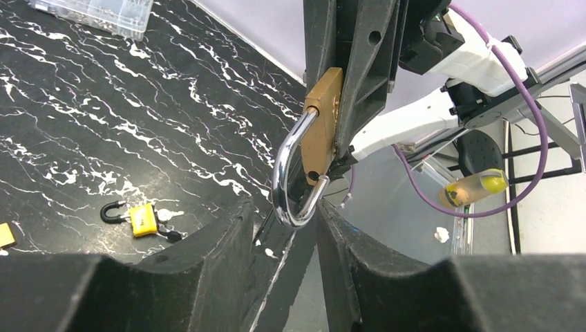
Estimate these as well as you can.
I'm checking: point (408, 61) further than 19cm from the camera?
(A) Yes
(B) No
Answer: A
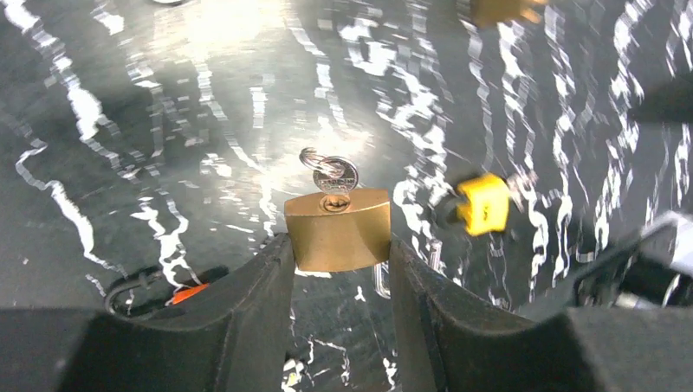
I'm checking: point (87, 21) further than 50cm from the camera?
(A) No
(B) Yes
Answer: A
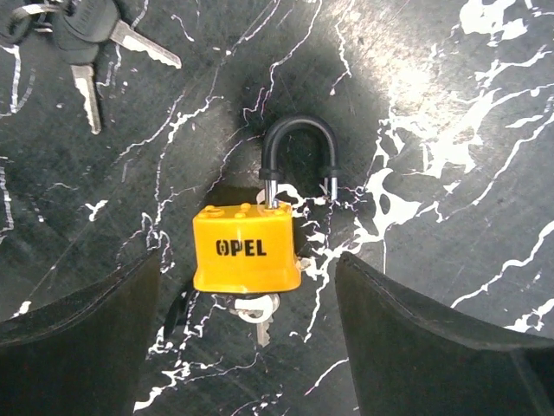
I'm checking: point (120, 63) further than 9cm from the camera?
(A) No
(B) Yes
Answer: B
